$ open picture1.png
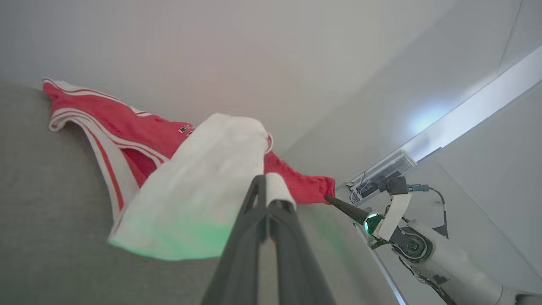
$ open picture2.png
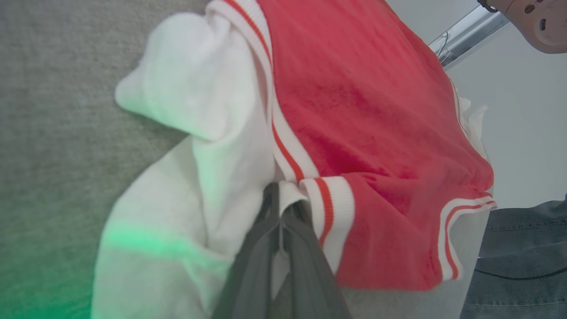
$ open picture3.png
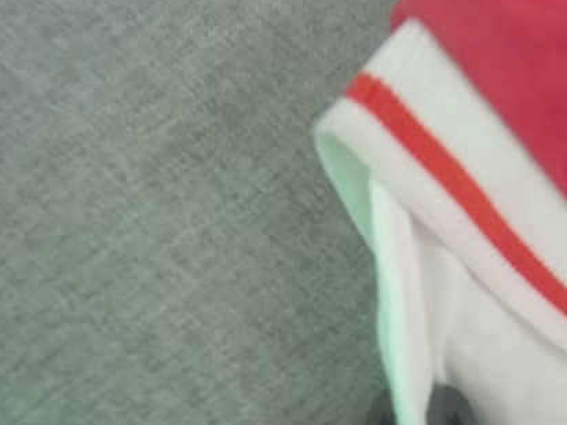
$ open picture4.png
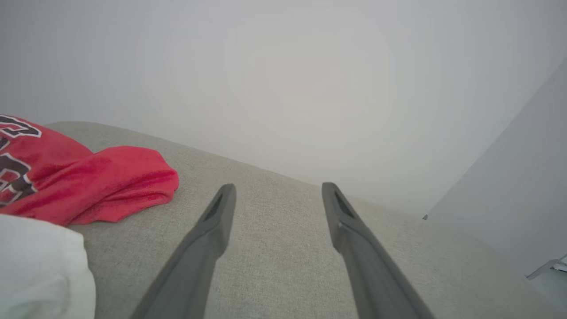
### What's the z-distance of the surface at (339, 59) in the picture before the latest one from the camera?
~4.7 inches.

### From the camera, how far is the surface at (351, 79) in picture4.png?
~20.3 inches.

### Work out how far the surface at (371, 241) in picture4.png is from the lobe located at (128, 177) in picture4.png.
~10.4 inches.

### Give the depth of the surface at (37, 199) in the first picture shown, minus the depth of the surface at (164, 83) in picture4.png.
-13.6 inches.

